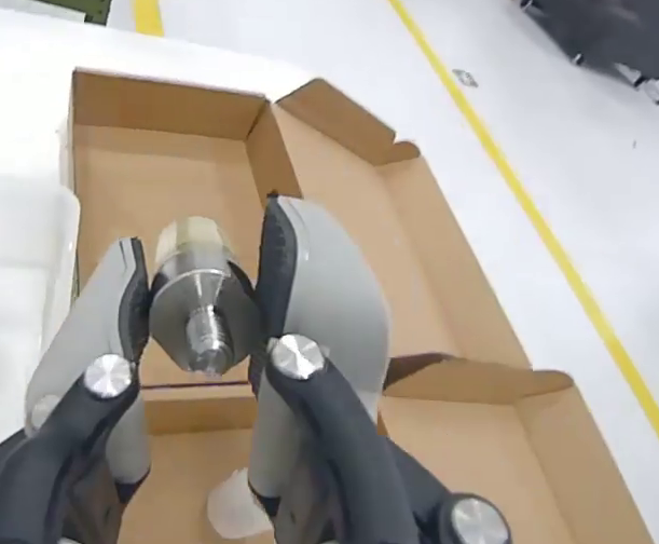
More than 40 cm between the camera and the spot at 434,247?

yes

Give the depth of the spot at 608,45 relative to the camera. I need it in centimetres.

313.1 cm.

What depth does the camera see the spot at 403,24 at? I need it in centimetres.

It's roughly 250.5 cm from the lens.

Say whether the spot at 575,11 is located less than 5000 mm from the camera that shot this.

yes

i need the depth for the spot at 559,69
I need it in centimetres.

The spot at 559,69 sits about 307.1 cm away.

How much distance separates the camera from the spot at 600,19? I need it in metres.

3.056 m or so.

